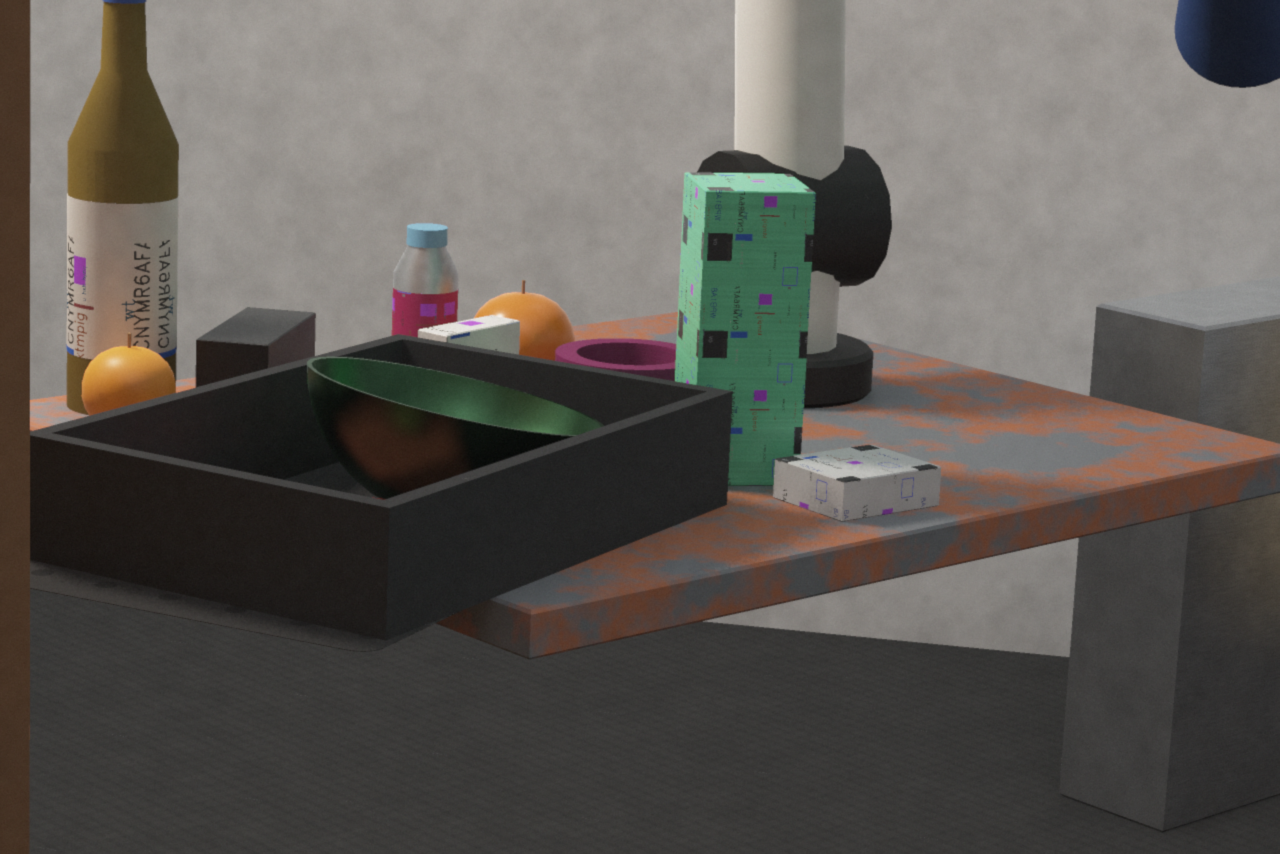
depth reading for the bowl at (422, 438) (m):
1.96
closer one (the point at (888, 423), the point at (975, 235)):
point at (888, 423)
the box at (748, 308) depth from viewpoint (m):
2.14
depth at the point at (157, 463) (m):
1.87
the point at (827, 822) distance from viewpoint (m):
3.84
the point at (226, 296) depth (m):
4.65
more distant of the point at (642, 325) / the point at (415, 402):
point at (642, 325)
